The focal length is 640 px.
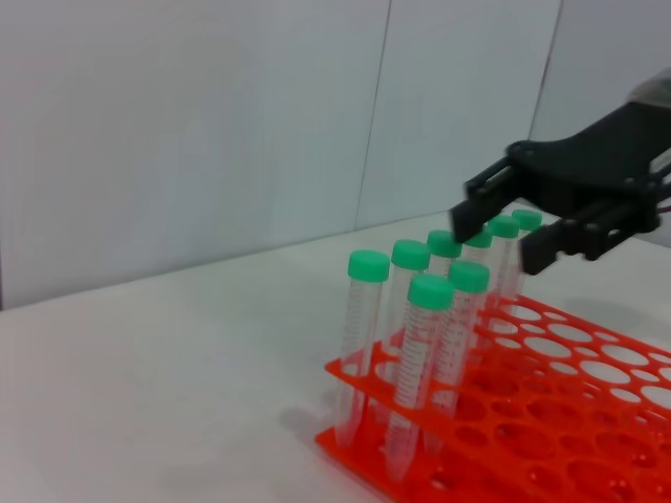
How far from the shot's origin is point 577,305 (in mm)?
629

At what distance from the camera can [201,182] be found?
1.872ft

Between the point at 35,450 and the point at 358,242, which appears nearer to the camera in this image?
the point at 35,450

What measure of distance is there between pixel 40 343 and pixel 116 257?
12.1 centimetres

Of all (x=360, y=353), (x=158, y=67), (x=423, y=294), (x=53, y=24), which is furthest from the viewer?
(x=158, y=67)

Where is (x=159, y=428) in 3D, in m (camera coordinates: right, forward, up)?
(-0.095, 0.361, -0.098)

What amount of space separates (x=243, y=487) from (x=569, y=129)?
31.68 inches

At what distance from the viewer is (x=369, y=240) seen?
0.731 meters

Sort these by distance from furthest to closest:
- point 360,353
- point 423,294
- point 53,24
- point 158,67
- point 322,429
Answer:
point 158,67 → point 53,24 → point 322,429 → point 360,353 → point 423,294

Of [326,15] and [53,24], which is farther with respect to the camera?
[326,15]

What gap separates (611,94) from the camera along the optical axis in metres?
0.909

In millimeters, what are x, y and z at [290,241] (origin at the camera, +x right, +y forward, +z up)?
(-40, 680, 14)

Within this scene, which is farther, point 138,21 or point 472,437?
point 138,21

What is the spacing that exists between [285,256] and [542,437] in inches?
14.64

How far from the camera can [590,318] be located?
1.984ft

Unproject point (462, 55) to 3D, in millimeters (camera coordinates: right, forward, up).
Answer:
(167, 798, 248)

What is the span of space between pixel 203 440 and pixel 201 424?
0.015m

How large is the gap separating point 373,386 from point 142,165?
294 millimetres

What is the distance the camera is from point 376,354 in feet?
1.189

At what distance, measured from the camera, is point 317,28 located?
61.1cm

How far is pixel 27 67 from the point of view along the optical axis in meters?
0.435

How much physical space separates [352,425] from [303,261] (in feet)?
0.991

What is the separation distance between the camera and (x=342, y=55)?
64.7 cm
